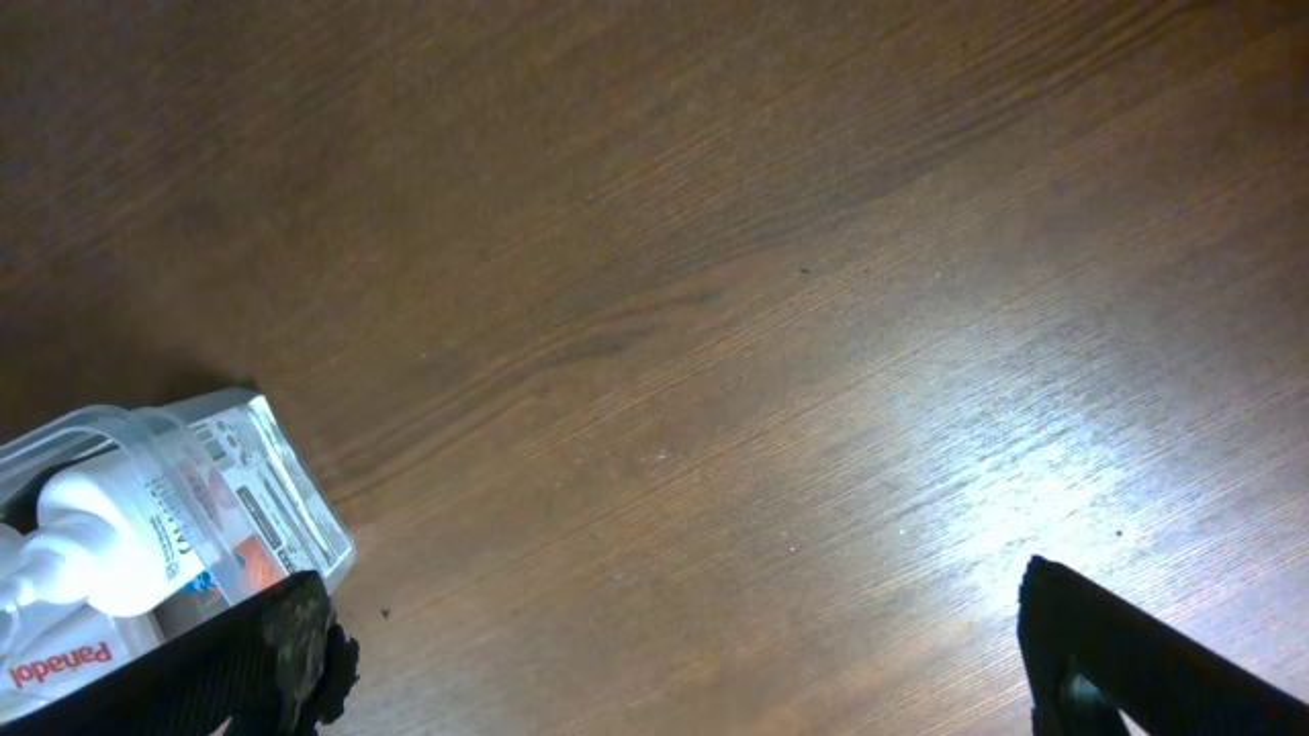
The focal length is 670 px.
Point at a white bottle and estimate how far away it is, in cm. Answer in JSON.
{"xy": [107, 555], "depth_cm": 24.4}
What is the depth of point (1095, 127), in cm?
31.5
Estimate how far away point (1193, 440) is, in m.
0.344
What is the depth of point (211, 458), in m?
0.276
